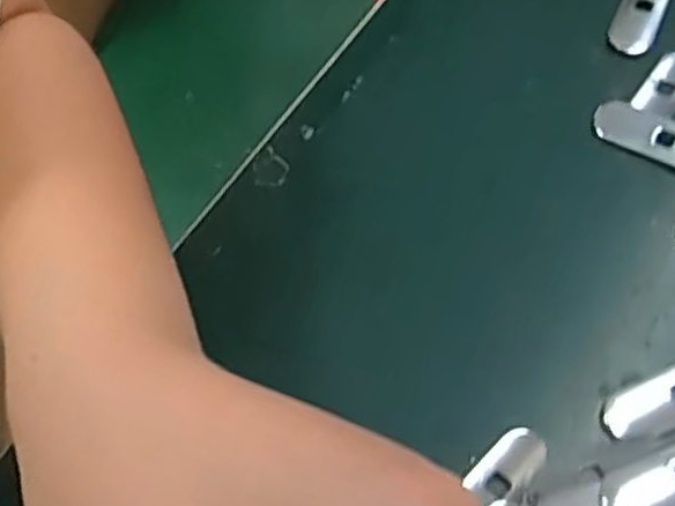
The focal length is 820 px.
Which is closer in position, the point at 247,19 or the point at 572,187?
the point at 572,187

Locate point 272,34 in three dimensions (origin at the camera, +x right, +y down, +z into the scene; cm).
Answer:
(-11.4, -38.1, 143.1)

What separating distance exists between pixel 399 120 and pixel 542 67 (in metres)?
0.069

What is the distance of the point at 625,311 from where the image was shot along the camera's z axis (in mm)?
311

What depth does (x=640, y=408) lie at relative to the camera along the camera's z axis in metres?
0.289

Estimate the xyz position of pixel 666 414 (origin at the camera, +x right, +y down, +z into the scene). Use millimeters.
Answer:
(114, 56, 285)

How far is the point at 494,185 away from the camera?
34.7cm

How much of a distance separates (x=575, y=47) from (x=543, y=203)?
0.082 meters

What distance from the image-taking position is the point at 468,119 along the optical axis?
1.183ft

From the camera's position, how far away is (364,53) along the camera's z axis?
37.3 cm

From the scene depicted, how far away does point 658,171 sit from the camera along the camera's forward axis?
336mm

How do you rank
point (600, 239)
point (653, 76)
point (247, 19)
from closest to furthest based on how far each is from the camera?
point (600, 239)
point (653, 76)
point (247, 19)

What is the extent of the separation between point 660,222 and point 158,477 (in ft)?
0.812

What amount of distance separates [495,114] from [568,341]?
10.8cm

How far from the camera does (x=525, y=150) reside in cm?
35.1

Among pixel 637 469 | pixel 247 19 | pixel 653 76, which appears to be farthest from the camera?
pixel 247 19

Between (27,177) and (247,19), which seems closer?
(27,177)

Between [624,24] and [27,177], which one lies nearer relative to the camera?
[27,177]

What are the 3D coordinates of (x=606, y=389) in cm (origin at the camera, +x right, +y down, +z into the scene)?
(9.7, 5.0, 29.8)

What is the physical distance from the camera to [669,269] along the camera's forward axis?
31.4 centimetres

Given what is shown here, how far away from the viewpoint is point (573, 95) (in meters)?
0.360

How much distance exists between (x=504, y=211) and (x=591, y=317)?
0.185ft

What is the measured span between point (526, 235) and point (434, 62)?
0.309 ft
